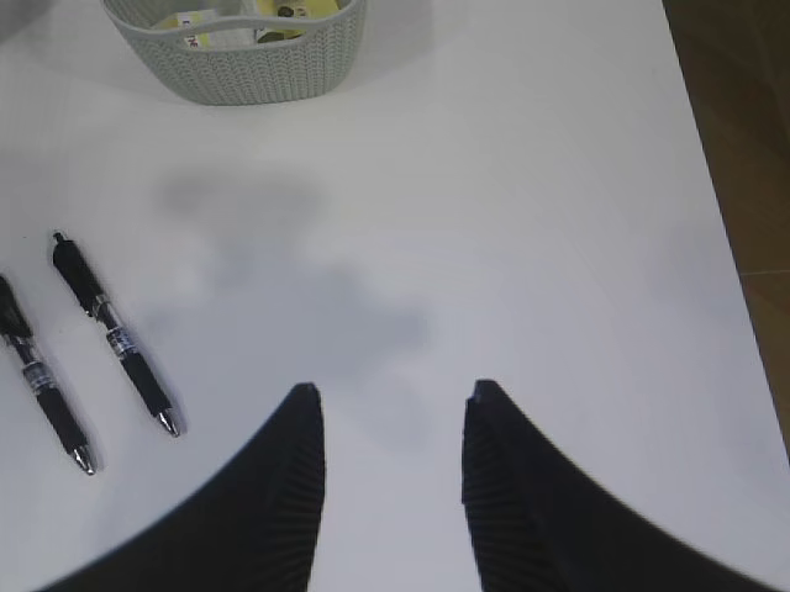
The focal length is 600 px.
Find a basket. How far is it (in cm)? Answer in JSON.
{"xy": [235, 63], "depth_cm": 35.2}
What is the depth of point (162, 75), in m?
0.373
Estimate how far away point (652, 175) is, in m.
0.413
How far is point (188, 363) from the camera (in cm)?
36.1
